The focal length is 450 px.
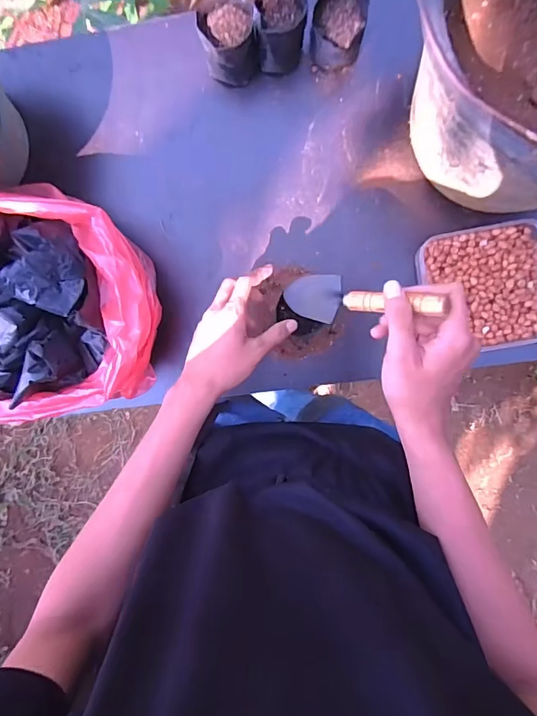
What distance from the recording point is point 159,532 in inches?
13.71

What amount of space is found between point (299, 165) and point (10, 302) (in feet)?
1.281

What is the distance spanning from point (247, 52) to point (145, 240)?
10.11 inches

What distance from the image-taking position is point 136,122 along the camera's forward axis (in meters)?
0.583

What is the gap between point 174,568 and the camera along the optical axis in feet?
0.976

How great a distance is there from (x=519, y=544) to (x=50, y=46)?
5.657 feet

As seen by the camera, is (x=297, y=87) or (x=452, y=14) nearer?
(x=452, y=14)

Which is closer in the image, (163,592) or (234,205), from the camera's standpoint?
(163,592)

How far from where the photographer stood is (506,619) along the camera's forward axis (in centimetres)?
35.8

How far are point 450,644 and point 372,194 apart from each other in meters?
0.497

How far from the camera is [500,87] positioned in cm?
48.4

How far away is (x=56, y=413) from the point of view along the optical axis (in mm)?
490

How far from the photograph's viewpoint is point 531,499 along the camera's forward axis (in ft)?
4.735

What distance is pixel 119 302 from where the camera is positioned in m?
0.465

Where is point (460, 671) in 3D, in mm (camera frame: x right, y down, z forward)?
(107, 175, 253)

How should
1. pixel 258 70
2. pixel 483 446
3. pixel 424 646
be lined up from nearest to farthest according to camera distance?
pixel 424 646
pixel 258 70
pixel 483 446

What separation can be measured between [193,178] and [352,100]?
225 mm

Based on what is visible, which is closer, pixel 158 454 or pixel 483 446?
pixel 158 454

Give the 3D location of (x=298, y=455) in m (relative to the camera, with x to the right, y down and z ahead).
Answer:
(0.029, 0.100, 0.458)

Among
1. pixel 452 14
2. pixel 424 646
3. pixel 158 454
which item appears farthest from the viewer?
pixel 452 14

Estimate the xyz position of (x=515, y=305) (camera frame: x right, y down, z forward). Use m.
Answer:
(0.307, -0.065, 0.574)

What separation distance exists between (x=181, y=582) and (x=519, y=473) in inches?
56.52

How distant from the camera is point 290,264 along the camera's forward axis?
605 mm
